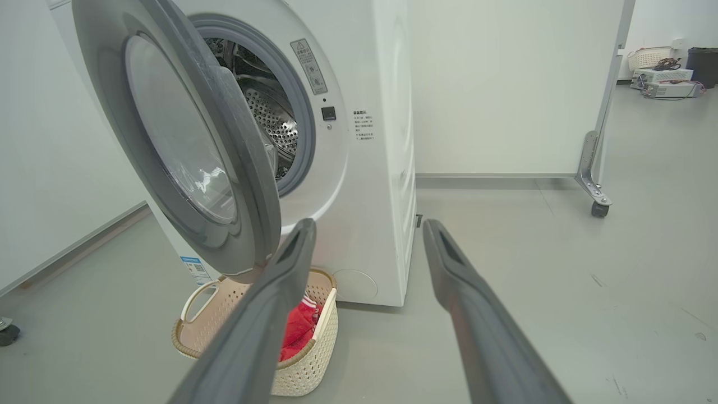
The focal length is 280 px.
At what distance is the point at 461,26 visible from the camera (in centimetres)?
82.9

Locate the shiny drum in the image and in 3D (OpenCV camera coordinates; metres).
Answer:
(268, 118), at (-0.163, -0.194, 0.501)

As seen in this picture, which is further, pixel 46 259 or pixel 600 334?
pixel 46 259

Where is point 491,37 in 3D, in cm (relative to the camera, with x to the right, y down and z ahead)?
(40.2, -57.1, 82.5)

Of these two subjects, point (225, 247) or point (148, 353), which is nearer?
point (225, 247)

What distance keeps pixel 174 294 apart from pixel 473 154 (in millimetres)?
1134

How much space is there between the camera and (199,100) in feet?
0.833

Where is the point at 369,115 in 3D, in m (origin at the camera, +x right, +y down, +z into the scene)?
(0.017, -0.171, 0.431)

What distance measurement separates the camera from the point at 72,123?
1091 millimetres

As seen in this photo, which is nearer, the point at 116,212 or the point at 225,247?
the point at 225,247

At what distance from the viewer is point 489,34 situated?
822 mm

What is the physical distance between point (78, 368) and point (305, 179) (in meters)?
0.751

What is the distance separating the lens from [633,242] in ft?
2.471

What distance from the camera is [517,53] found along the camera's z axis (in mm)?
830

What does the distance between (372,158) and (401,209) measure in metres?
0.166

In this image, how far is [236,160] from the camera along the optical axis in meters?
0.278

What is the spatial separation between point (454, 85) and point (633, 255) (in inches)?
28.34

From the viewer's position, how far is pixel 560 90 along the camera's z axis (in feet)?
2.795
